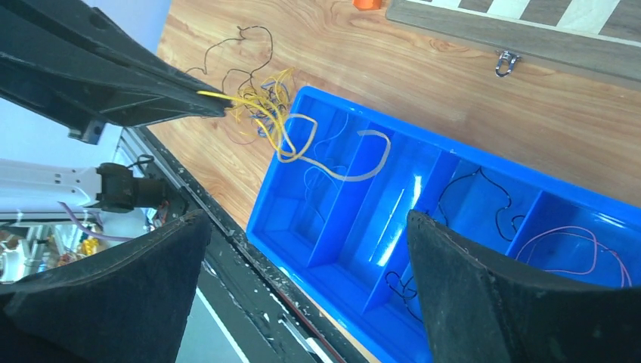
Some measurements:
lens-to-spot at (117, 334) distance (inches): 3
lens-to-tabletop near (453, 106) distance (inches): 14
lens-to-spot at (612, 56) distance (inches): 10
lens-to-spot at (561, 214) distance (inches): 11
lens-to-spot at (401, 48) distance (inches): 15
